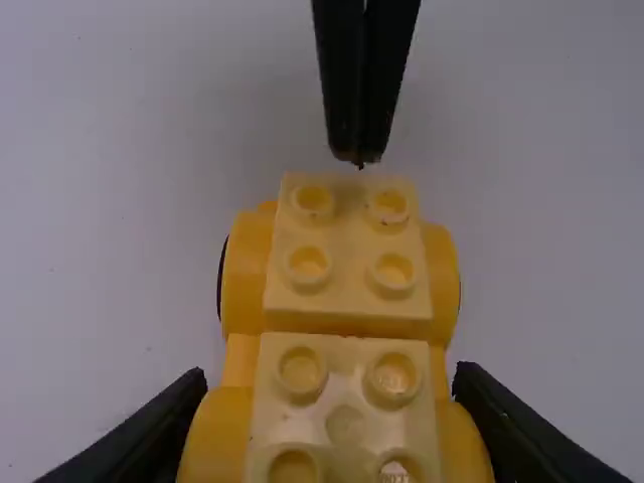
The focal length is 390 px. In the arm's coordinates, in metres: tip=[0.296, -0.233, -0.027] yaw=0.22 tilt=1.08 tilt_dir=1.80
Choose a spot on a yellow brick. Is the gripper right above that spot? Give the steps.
Yellow brick: at (343, 405)
Where the gripper would land: (332, 387)
Offset right in the picture ≈ 0.003 m
Offset up in the picture ≈ -0.011 m
Picture right, in the arm's axes = (cos(yaw), sin(yaw)) = (cos(0.22), sin(0.22)) = (0.976, 0.218)
Picture up, in the arm's axes = (-sin(yaw), cos(yaw)) = (-0.218, 0.976)
Move = offset right * picture right + offset up * picture up = 0.003 * (0.976, 0.218) + (-0.011) * (-0.218, 0.976) = (0.005, -0.010) m
Target = tip + move = (0.296, -0.233) + (0.005, -0.010) = (0.301, -0.243) m
Length of the move = sqrt(0.005^2 + (-0.010)^2) = 0.011 m
Lined up (within 0.02 m)? 0.011 < 0.02, so yes
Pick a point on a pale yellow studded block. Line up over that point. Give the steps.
Pale yellow studded block: at (347, 264)
Where the gripper would land: (332, 387)
Offset right in the picture ≈ 0.004 m
Offset up in the picture ≈ 0.015 m
Picture right, in the arm's axes = (cos(yaw), sin(yaw)) = (cos(0.22), sin(0.22)) = (0.976, 0.218)
Picture up, in the arm's axes = (-sin(yaw), cos(yaw)) = (-0.218, 0.976)
Move = offset right * picture right + offset up * picture up = 0.004 * (0.976, 0.218) + 0.015 * (-0.218, 0.976) = (0.001, 0.016) m
Target = tip + move = (0.296, -0.233) + (0.001, 0.016) = (0.297, -0.217) m
Length of the move = sqrt(0.001^2 + 0.016^2) = 0.016 m
Already lined up (within 0.02 m)? 0.016 < 0.02, so yes
